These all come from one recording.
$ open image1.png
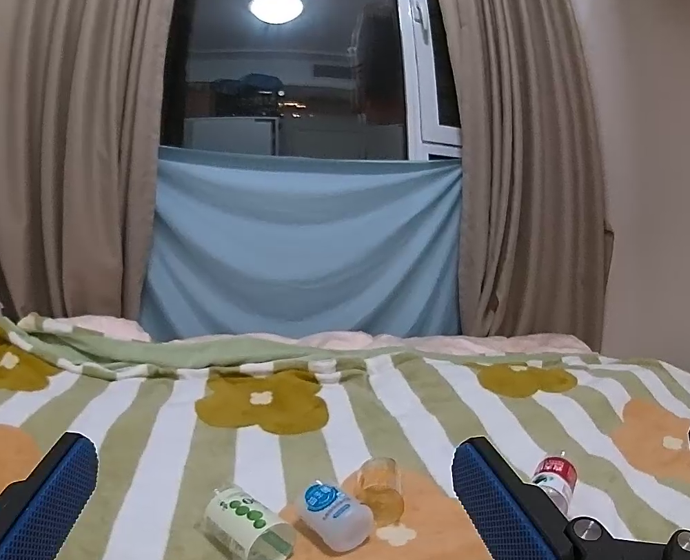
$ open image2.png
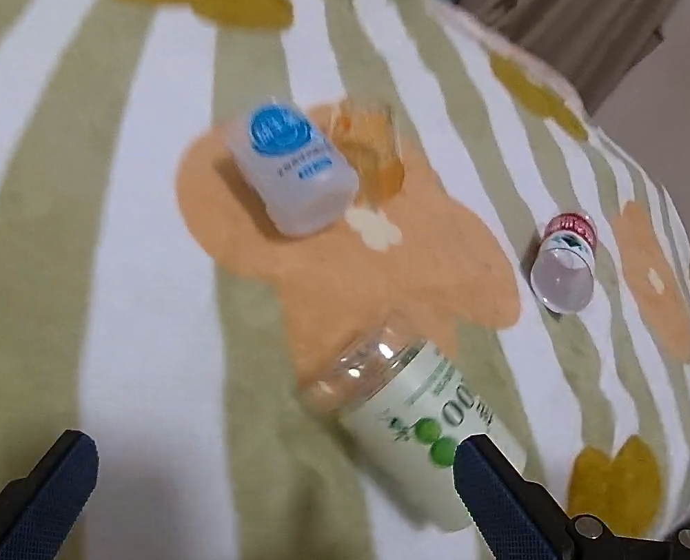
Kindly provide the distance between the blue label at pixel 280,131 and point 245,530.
8.3 inches

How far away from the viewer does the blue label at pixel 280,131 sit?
9.3 inches

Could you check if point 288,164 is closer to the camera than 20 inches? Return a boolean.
true

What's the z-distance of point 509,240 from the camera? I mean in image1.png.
55.4 inches

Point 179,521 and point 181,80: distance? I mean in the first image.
56.1 inches

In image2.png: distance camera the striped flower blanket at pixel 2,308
6.0 inches

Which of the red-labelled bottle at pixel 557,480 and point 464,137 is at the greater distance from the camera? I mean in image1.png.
point 464,137

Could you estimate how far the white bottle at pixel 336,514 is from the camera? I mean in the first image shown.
15.0 inches

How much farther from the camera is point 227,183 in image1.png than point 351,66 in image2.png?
31.7 inches

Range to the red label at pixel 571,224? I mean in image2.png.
15.0 inches

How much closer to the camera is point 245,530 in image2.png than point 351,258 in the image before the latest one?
49.3 inches

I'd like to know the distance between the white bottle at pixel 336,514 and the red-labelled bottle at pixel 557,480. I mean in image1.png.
11.8 inches

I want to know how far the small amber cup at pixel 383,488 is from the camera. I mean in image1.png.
17.9 inches

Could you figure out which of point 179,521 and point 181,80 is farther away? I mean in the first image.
point 181,80

